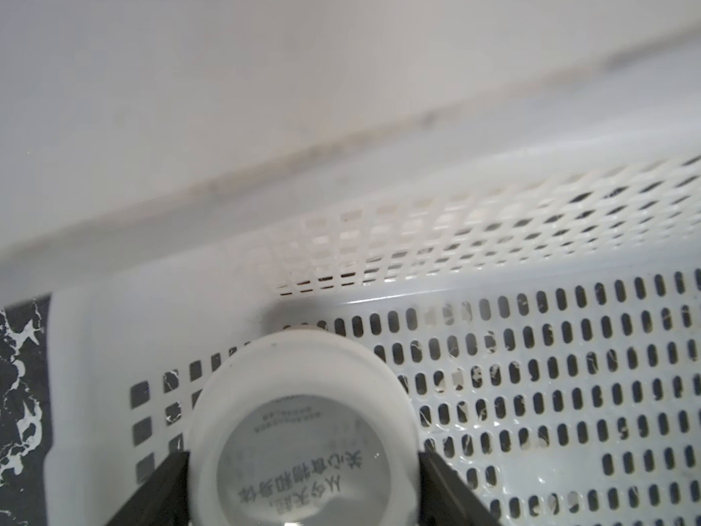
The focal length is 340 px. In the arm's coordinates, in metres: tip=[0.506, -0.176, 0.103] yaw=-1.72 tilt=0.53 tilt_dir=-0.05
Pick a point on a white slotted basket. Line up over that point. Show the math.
White slotted basket: at (568, 283)
Going straight down, the gripper lands at: (306, 470)
Error right in the picture ≈ 0.128 m
Error up in the picture ≈ 0.052 m
Picture right, in the arm's axes = (cos(yaw), sin(yaw)) = (cos(-1.72), sin(-1.72)) = (-0.149, -0.989)
Picture up, in the arm's axes = (-sin(yaw), cos(yaw)) = (0.989, -0.149)
Move = error right × picture right + error up × picture up = 0.128 × (-0.149, -0.989) + 0.052 × (0.989, -0.149) = (0.032, -0.134) m
Goal = tip + move = (0.506, -0.176) + (0.032, -0.134) = (0.538, -0.310) m
Length of the move = √(0.032² + (-0.134)²) = 0.138 m
Lined up before moving (within 0.02 m)? 0.138 ≥ 0.02, so no
